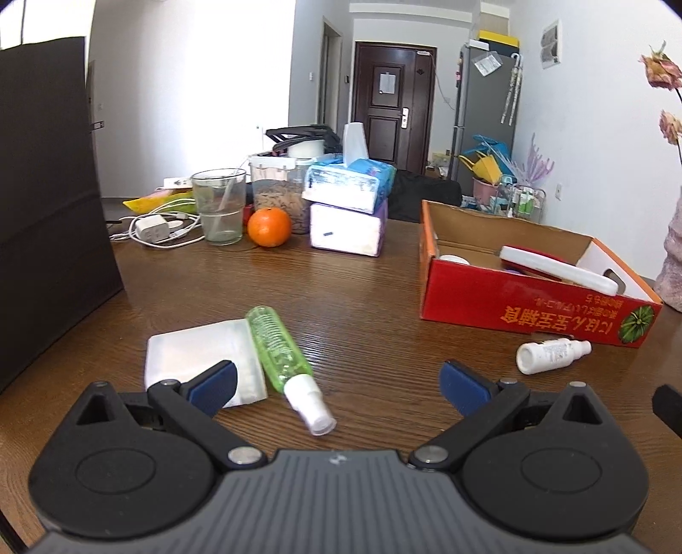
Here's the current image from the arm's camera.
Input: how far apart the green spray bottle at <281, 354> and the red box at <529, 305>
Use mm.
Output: Approximately 241 millimetres
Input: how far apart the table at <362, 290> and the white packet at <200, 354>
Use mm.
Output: Approximately 206 millimetres
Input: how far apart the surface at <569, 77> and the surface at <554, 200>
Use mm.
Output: Approximately 804 millimetres
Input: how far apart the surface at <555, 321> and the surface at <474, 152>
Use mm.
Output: Approximately 2597 millimetres
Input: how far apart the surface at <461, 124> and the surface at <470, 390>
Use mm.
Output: Approximately 3002 millimetres
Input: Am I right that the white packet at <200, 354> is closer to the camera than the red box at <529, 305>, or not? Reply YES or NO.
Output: YES
